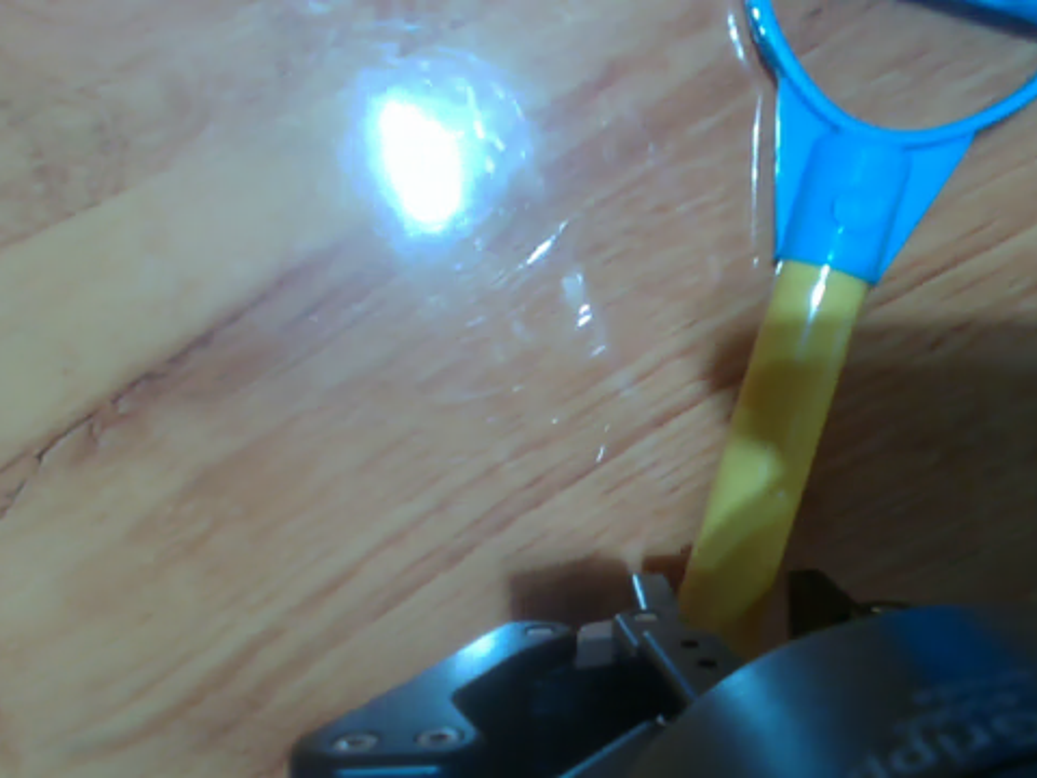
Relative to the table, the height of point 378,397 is 0.0 in.
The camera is 8.9 in above the table.
